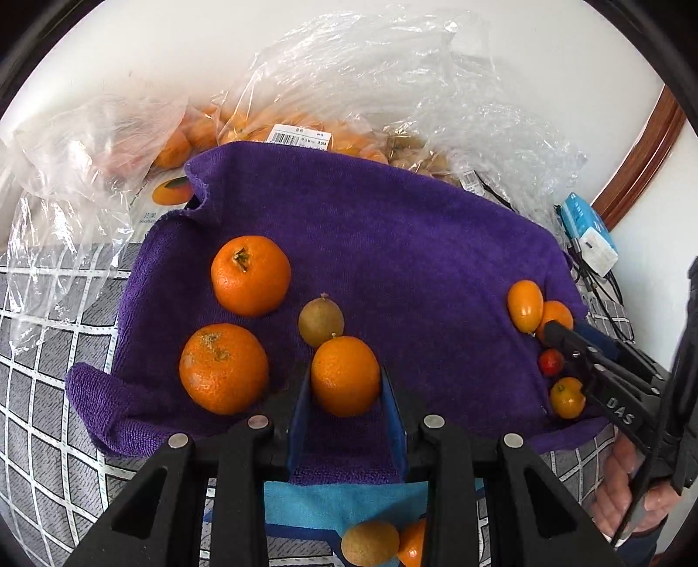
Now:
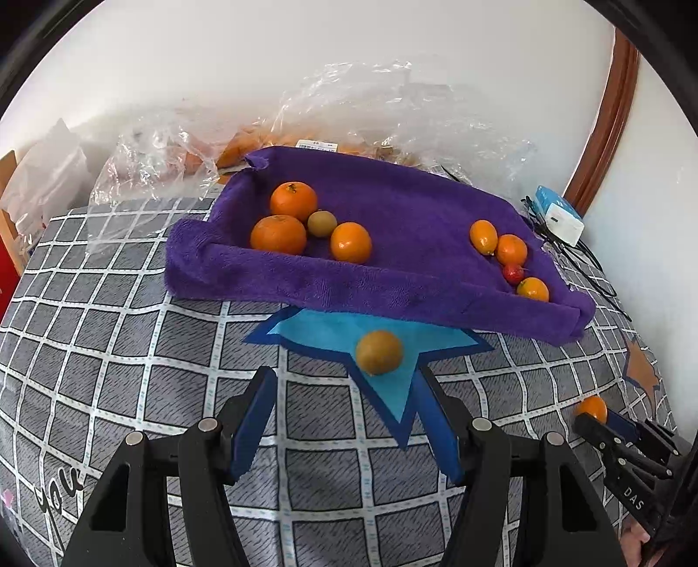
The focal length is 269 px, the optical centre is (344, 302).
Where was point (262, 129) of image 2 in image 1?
[223, 109]
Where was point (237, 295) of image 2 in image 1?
hidden
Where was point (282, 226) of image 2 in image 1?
[223, 369]
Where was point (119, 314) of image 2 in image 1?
[62, 452]
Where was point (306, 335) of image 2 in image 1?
[280, 513]
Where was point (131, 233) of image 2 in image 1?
[51, 310]
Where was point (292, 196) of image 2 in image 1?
[244, 278]
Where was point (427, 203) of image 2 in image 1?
[454, 236]
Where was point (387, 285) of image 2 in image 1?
[392, 480]
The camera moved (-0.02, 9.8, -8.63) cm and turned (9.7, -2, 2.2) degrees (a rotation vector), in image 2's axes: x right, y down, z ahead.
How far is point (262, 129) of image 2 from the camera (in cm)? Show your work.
Same point in image 1: (223, 109)
Lens distortion: too large to triangulate
Depth by eye ~ 31.0 cm
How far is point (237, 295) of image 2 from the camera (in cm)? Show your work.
Same point in image 1: hidden, so can't triangulate
Depth by eye ~ 17.0 cm
